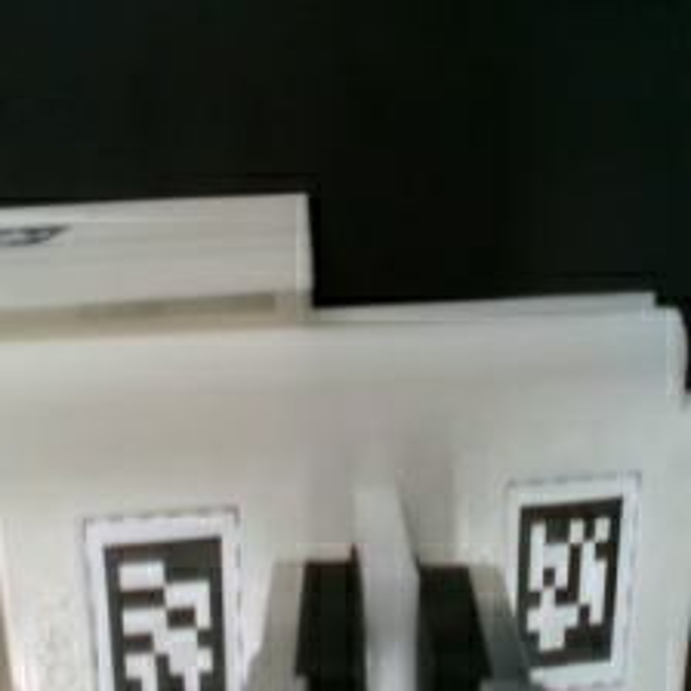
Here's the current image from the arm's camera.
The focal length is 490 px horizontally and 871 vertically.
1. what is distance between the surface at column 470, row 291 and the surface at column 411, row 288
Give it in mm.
17 millimeters
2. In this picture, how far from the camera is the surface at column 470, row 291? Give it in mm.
141 millimeters
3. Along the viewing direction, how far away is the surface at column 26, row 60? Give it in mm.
123 millimeters
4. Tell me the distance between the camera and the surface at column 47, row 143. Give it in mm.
126 millimeters
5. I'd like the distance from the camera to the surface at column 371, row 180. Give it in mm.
135 millimeters
